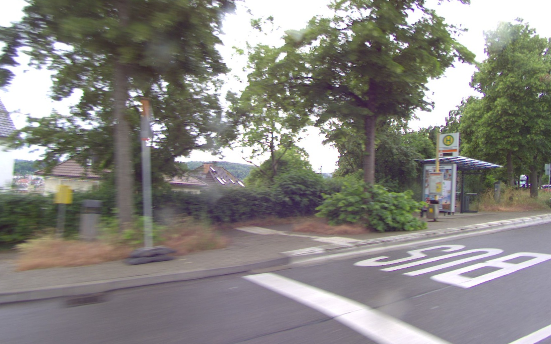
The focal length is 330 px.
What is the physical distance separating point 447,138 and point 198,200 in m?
9.96

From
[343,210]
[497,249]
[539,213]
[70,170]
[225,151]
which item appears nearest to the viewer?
[497,249]

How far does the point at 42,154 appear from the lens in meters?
12.5

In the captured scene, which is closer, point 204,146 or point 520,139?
point 204,146

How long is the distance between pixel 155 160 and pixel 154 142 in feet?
2.91

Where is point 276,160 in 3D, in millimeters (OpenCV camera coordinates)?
(34, -638, 18558)

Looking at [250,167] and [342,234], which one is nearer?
[342,234]

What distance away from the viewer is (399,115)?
444 inches

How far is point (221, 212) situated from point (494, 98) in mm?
17161

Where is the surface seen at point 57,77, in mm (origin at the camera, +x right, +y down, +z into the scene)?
(-7629, -3183, 11142)

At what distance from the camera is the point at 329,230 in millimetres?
9496

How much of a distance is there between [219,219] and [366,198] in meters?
5.30

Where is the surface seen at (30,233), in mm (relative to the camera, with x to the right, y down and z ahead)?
(-7120, 1708, 9184)

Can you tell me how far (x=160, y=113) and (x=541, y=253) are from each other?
11.7m

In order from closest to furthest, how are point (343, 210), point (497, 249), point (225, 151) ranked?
point (497, 249)
point (343, 210)
point (225, 151)

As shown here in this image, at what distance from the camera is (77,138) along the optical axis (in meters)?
11.0

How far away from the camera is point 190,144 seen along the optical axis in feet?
38.6

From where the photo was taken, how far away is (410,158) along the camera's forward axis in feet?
61.1

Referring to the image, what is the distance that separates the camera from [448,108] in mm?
27936

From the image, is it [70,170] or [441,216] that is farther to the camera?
[70,170]

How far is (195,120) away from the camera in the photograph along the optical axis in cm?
1262

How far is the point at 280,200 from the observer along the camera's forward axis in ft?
45.7

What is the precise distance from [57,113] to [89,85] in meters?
1.69
